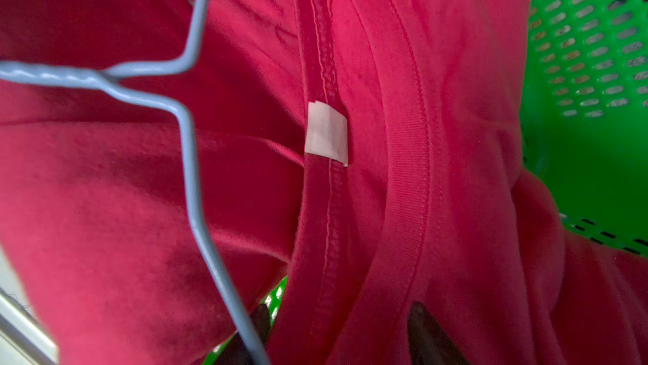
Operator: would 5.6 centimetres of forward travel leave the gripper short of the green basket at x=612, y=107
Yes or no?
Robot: Yes.
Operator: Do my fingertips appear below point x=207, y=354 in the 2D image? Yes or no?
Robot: No.
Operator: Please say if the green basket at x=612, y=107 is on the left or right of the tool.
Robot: To reach the green basket at x=612, y=107, the hand has to go right.
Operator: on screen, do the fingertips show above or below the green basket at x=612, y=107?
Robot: In the photo, the fingertips are below the green basket at x=612, y=107.
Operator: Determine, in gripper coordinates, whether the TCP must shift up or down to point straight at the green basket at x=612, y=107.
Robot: In gripper coordinates, pointing straight at the green basket at x=612, y=107 requires the gripper to move up.
